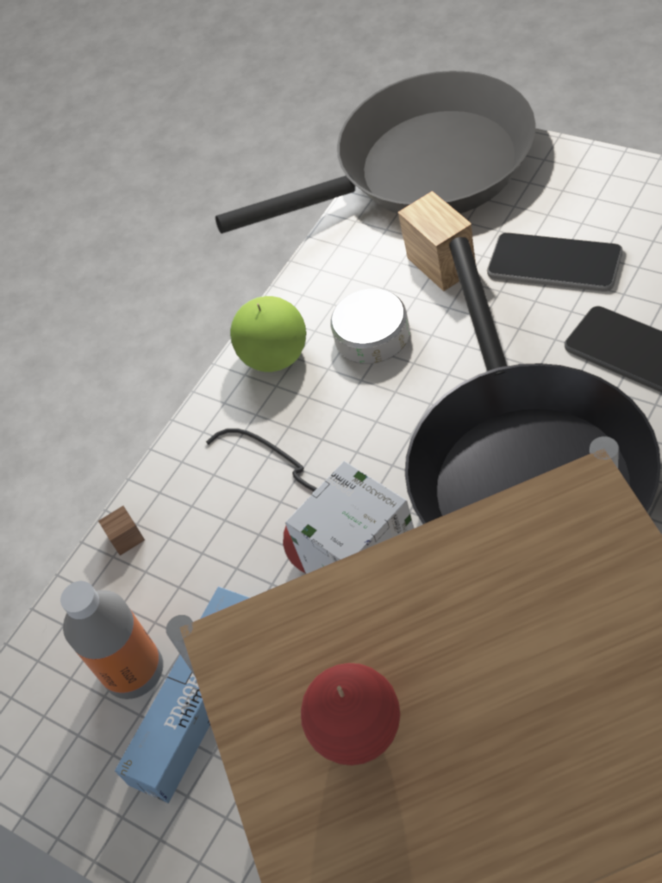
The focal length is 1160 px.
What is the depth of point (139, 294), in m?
2.56
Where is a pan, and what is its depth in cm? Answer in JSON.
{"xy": [420, 147], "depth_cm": 145.6}
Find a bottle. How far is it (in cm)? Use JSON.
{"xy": [110, 641], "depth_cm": 100.8}
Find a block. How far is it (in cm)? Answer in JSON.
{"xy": [434, 238], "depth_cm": 126.2}
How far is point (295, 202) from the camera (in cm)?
136.7
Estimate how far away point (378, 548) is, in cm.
80.0
